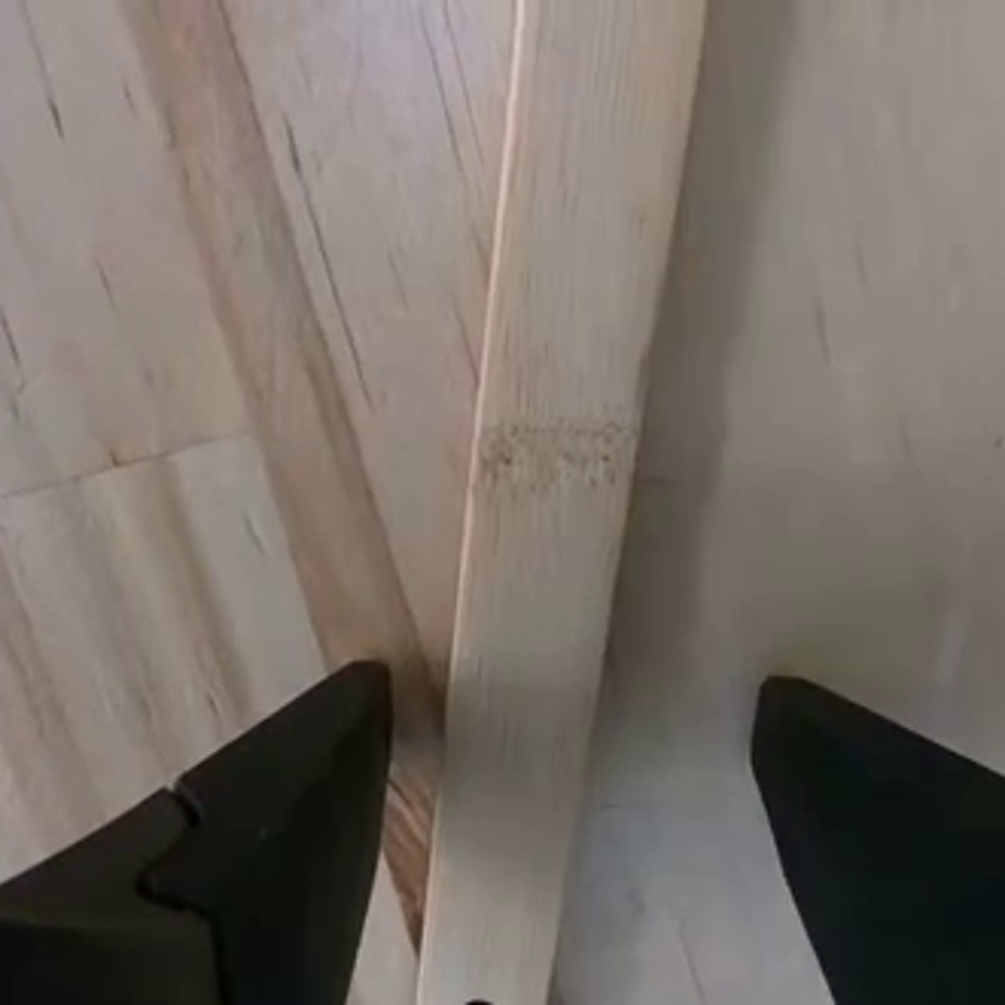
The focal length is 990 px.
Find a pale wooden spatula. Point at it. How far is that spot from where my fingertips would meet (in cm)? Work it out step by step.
Where the fingertips would meet: at (577, 730), depth: about 11.0 cm
Pale wooden spatula: at (534, 610), depth: about 10.0 cm
Ahead = object depth - fingertip depth = 10.0 - 11.0 = -1.0 cm
Right of the fingertips: about -0.5 cm
Down from the fingertips: about -1.4 cm
Straight-line distance = sqrt(ahead^2 + right^2 + down^2) = sqrt((-1.0)^2 + (-0.5)^2 + (-1.4)^2) = 1.8 cm
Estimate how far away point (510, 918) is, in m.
0.110
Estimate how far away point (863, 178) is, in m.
0.094
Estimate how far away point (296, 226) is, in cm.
9.8
